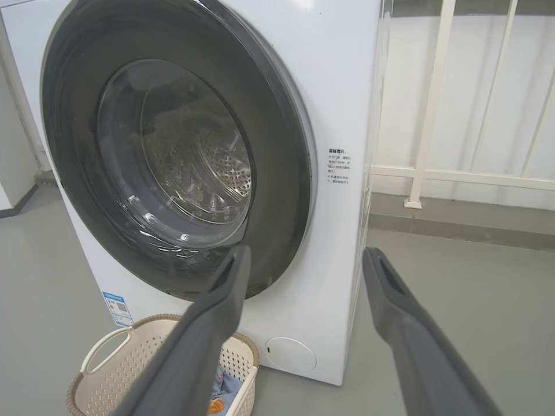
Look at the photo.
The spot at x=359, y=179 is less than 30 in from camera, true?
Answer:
Yes
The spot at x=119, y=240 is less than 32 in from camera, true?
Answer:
Yes
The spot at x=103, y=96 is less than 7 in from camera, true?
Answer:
No
